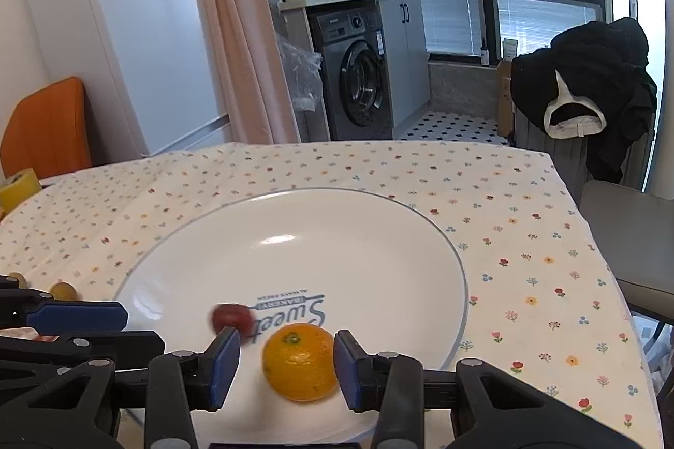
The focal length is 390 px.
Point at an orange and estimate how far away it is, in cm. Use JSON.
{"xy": [300, 361], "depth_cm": 16.8}
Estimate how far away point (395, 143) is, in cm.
42.2
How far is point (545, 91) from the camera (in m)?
0.77
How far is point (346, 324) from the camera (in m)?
0.22
